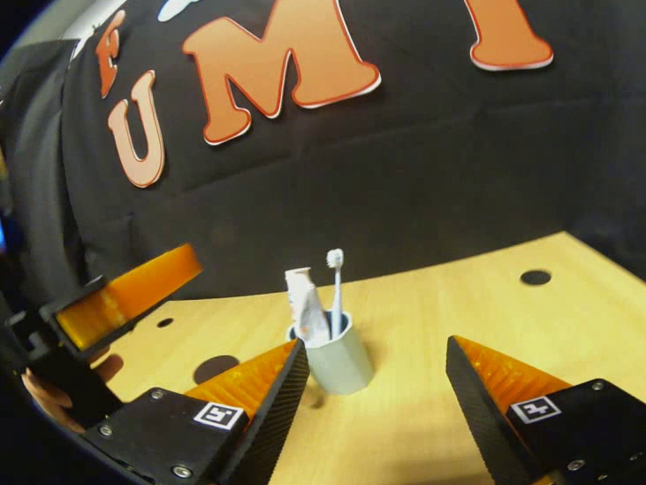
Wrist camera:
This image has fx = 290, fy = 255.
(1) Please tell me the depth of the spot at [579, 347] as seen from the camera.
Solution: 19.3 cm
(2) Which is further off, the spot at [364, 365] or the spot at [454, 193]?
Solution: The spot at [454, 193]
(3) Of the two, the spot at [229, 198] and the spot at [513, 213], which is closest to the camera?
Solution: The spot at [513, 213]
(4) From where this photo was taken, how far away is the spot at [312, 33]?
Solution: 35.0 cm
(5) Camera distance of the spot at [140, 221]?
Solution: 69.5 cm
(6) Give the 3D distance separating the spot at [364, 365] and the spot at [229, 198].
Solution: 45.4 cm
